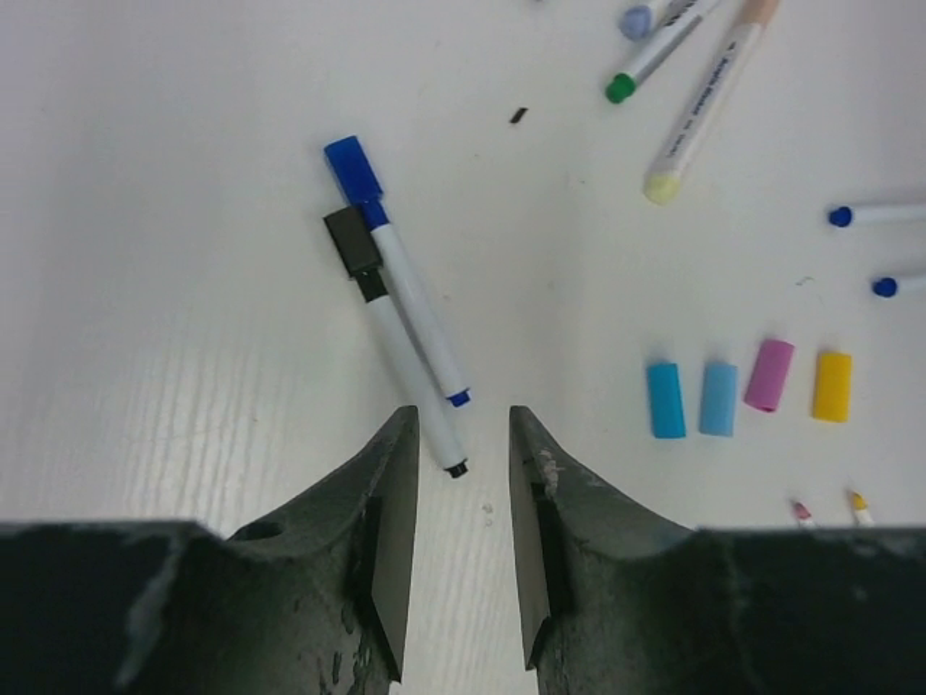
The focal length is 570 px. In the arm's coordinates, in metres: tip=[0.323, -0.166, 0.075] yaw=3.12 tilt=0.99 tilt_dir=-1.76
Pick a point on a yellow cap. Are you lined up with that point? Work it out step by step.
Yellow cap: pixel (834, 365)
Where the gripper would land if lowered vertically: (423, 413)
Error right in the image ~ 0.185 m
Error up in the image ~ 0.018 m
Image right, in the arm's axes = (cos(yaw), sin(yaw)) = (cos(3.12), sin(3.12)) = (-1.000, 0.022)
Image up, in the arm's axes = (-sin(yaw), cos(yaw)) = (-0.022, -1.000)
Move = error right * image right + error up * image up = 0.185 * (-1.000, 0.022) + 0.018 * (-0.022, -1.000) = (-0.185, -0.014) m
New position = tip + move = (0.323, -0.166) + (-0.185, -0.014) = (0.138, -0.180) m
Distance to move = sqrt((-0.185)**2 + (-0.014)**2) = 0.186 m
Lined up (within 0.02 m)? 0.186 >= 0.02, so no
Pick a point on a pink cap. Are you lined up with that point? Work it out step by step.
Pink cap: pixel (773, 361)
Where the gripper would land if lowered vertically: (423, 413)
Error right in the image ~ 0.151 m
Error up in the image ~ 0.020 m
Image right, in the arm's axes = (cos(yaw), sin(yaw)) = (cos(3.12), sin(3.12)) = (-1.000, 0.022)
Image up, in the arm's axes = (-sin(yaw), cos(yaw)) = (-0.022, -1.000)
Move = error right * image right + error up * image up = 0.151 * (-1.000, 0.022) + 0.020 * (-0.022, -1.000) = (-0.151, -0.017) m
New position = tip + move = (0.323, -0.166) + (-0.151, -0.017) = (0.172, -0.183) m
Distance to move = sqrt((-0.151)**2 + (-0.017)**2) = 0.152 m
Lined up (within 0.02 m)? 0.152 >= 0.02, so no
